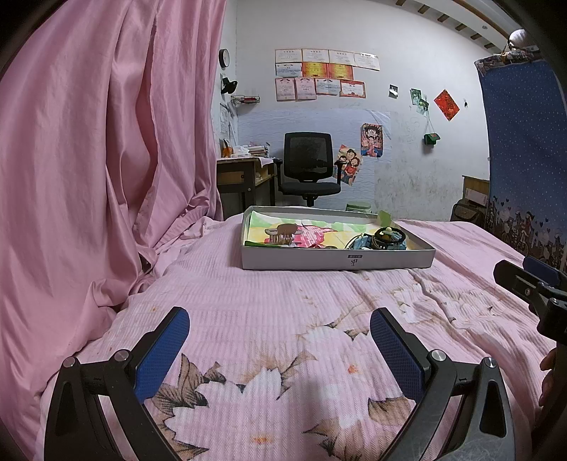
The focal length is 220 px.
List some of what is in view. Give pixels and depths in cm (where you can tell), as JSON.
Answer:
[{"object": "shallow grey box", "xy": [337, 261], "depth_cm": 30.9}, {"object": "pink floral quilt", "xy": [284, 372], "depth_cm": 13.3}, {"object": "blue patterned cloth", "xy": [521, 160]}, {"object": "black office chair", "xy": [308, 167], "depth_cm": 191.8}, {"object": "pink curtain", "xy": [89, 160]}, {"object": "desk", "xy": [245, 177], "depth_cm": 108.5}]

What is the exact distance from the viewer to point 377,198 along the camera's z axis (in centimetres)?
217.0

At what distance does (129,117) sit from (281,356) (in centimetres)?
60.1

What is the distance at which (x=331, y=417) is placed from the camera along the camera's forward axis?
98mm

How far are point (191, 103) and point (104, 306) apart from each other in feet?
2.899

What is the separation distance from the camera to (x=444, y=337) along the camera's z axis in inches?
6.35

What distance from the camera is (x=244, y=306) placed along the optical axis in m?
0.210

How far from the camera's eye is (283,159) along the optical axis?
208.2 cm

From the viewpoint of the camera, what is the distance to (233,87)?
4.674 ft

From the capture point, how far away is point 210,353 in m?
0.147

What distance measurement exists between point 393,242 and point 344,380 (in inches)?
10.86

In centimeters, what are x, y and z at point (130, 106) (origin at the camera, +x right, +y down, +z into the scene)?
(-38.5, -36.2, 37.3)

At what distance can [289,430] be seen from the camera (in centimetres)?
9.2

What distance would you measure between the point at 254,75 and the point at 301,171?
3.972 ft

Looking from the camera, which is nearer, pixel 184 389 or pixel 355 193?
pixel 184 389

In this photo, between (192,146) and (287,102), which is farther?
(287,102)

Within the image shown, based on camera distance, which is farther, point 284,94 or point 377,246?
point 284,94

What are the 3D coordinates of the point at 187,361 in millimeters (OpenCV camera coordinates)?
(-69, 85, 136)
